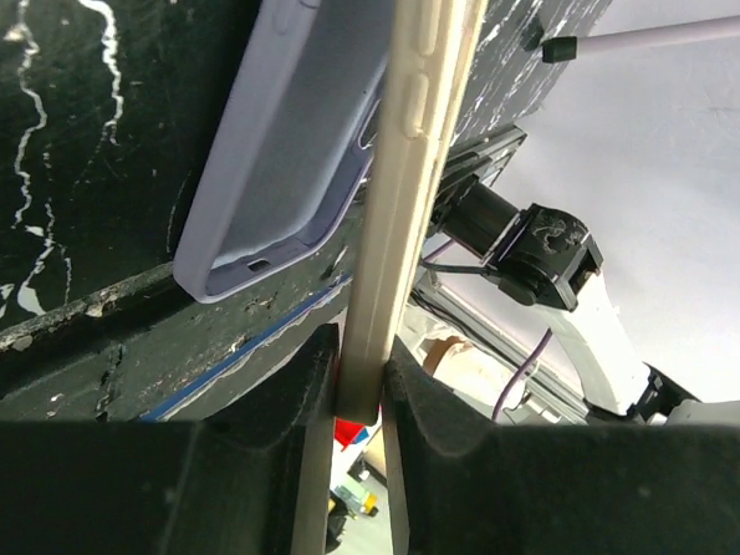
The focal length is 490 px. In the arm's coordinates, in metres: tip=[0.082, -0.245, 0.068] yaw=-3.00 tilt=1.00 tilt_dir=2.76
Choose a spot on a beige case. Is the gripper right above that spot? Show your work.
Beige case: pixel (440, 11)
Going straight down, the gripper lands at: (236, 249)
Offset right in the picture: about 0.041 m
Offset up in the picture: about 0.085 m
Picture right, in the arm's axes = (cos(yaw), sin(yaw)) = (cos(-3.00), sin(-3.00)) = (-0.990, -0.141)
Picture up, in the arm's axes = (-sin(yaw), cos(yaw)) = (0.141, -0.990)
Move = offset right * picture right + offset up * picture up = 0.041 * (-0.990, -0.141) + 0.085 * (0.141, -0.990) = (-0.029, -0.090) m
Target = tip + move = (0.082, -0.245) + (-0.029, -0.090) = (0.053, -0.335) m
Distance to move = sqrt((-0.029)^2 + (-0.090)^2) = 0.095 m
Lined up (within 0.02 m)? 0.095 >= 0.02, so no
